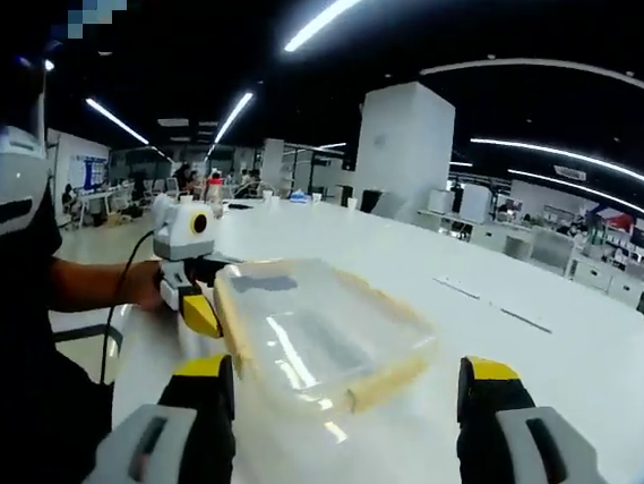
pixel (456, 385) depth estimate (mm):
183
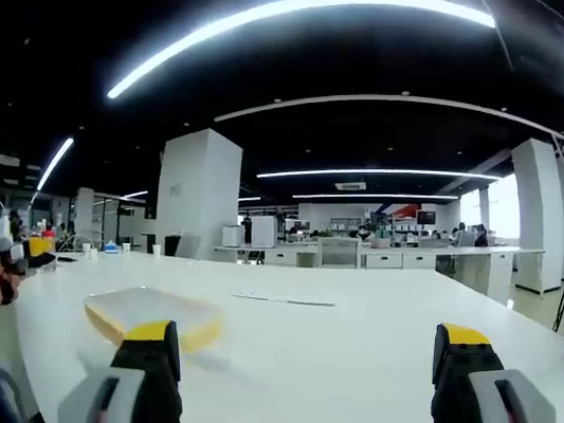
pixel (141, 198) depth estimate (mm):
4748
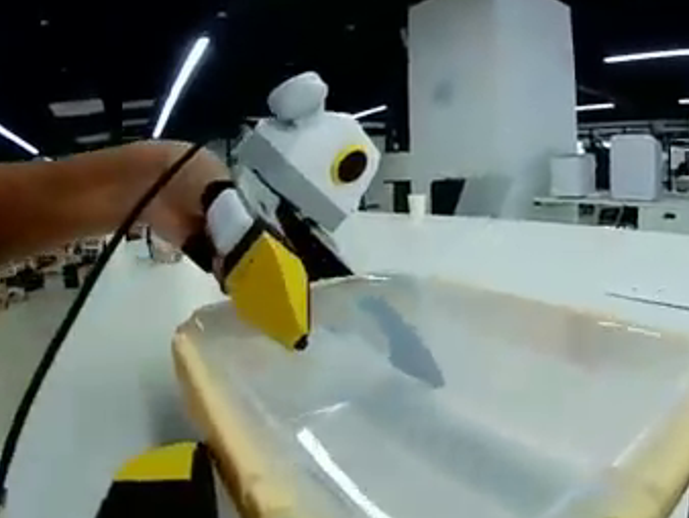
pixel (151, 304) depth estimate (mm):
569
